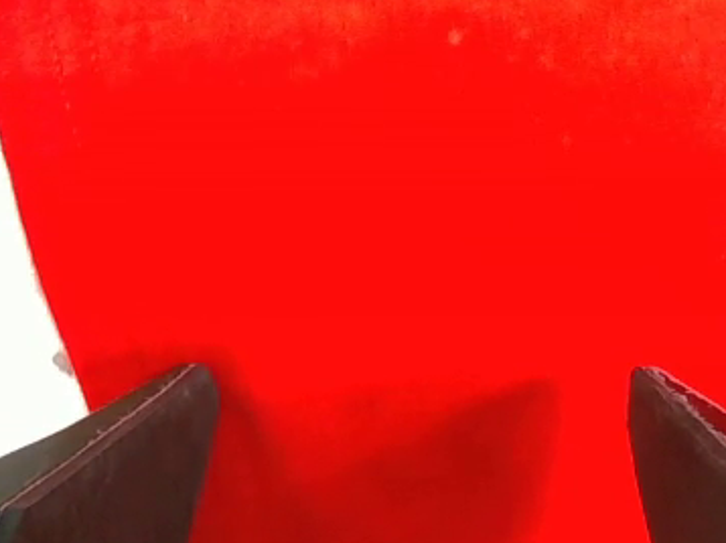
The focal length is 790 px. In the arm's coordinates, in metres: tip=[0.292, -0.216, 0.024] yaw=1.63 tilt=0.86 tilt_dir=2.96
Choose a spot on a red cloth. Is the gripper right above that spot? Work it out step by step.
Red cloth: at (437, 96)
Where the gripper would land: (407, 378)
Offset right in the image ≈ 0.005 m
Offset up in the image ≈ 0.056 m
Image right, in the arm's axes = (cos(yaw), sin(yaw)) = (cos(1.63), sin(1.63)) = (-0.059, 0.998)
Image up, in the arm's axes = (-sin(yaw), cos(yaw)) = (-0.998, -0.059)
Move = offset right * image right + offset up * image up = 0.005 * (-0.059, 0.998) + 0.056 * (-0.998, -0.059) = (-0.056, 0.002) m
New position = tip + move = (0.292, -0.216) + (-0.056, 0.002) = (0.236, -0.214) m
Distance to move = sqrt((-0.056)^2 + 0.002^2) = 0.056 m
Lined up (within 0.02 m)? 0.056 >= 0.02, so no
